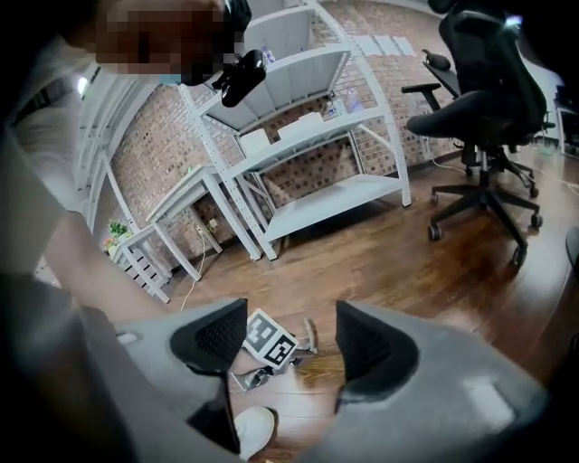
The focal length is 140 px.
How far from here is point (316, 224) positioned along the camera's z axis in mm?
1063

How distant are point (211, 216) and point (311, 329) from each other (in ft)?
4.992

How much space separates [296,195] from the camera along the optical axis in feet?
4.264

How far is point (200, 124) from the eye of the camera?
1.777 ft

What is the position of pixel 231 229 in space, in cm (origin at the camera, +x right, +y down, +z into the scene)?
(-69.1, -3.0, 149.9)

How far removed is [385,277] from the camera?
422 mm

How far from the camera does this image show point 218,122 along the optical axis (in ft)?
2.456

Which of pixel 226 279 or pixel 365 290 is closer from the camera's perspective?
pixel 365 290

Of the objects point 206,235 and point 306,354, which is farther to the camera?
point 206,235

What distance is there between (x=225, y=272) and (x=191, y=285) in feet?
1.586

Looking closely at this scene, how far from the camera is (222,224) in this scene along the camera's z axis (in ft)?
4.833

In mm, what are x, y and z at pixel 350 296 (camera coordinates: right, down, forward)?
(206, 224, 431)

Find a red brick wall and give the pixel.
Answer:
(154, 154)

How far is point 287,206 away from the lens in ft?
3.991

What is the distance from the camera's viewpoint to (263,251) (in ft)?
3.469

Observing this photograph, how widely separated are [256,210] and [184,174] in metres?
0.951

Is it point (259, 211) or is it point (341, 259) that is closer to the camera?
point (341, 259)

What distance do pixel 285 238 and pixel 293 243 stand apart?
0.153 meters

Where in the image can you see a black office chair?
(488, 118)
